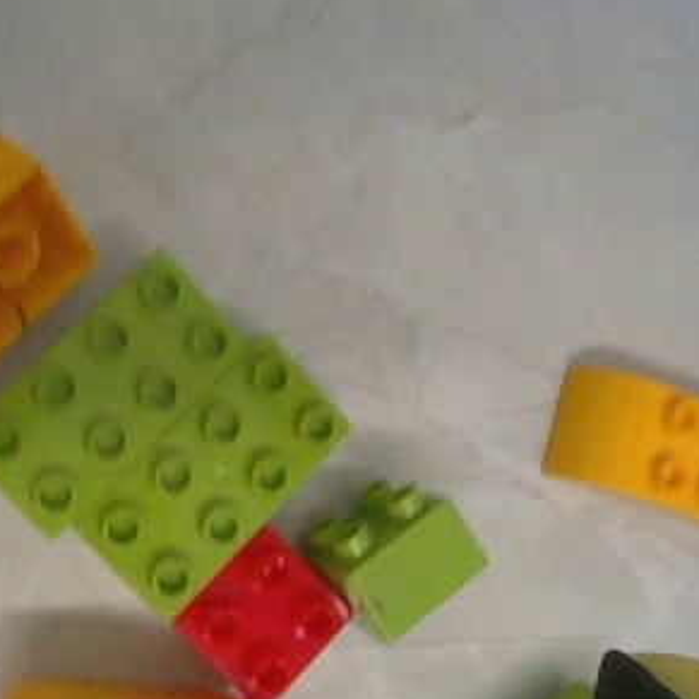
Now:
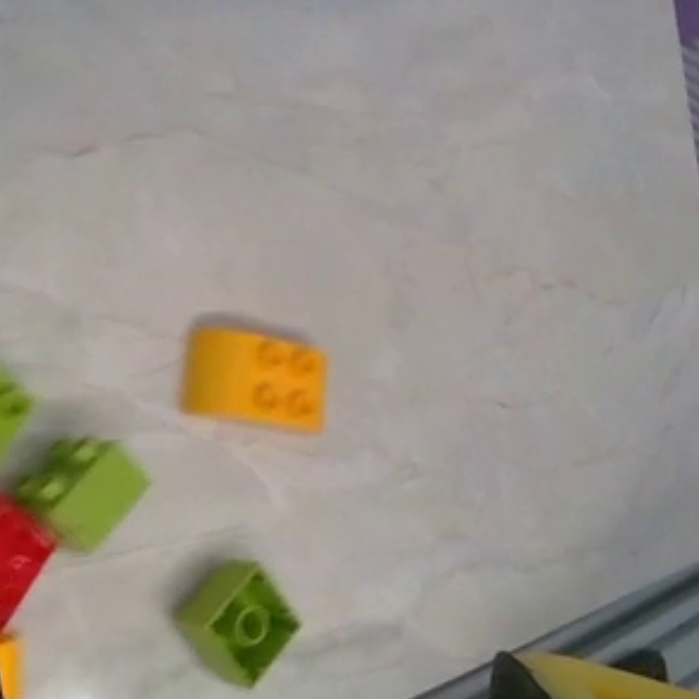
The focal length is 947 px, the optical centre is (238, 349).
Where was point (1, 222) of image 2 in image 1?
[341, 197]
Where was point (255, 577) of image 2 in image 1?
out of view
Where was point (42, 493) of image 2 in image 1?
[342, 547]
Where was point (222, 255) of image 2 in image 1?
[626, 273]
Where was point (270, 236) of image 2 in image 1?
[698, 256]
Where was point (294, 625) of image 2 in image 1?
out of view
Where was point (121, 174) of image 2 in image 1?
[503, 152]
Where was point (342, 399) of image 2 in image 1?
out of view
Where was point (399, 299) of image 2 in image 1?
out of view
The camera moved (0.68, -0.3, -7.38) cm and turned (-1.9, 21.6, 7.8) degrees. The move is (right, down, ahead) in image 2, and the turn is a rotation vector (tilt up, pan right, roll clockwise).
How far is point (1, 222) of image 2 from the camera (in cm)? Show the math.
Match in image 1: (341, 197)
Lens distortion: small
Corrected for the turn = (341, 197) rotated by (1.9, -21.6, -7.8) degrees = (-47, 170)
Disparity in y = 170 - 222 = -52 px
Pixels from centre = 170 - 349 = -179 px
Depth = (focal length · move down - pixels from centre · move ahead) / disparity = (947 · (-0.3) - (-179) · (-7.38)) / (-52) = (-284.1 - 1321.02) / (-52) = -1605.12 / (-52) = 30.9 cm
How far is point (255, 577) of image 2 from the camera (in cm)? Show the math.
Match in image 1: out of view, so can't triangulate
Depth by eye ≈ 33.7 cm
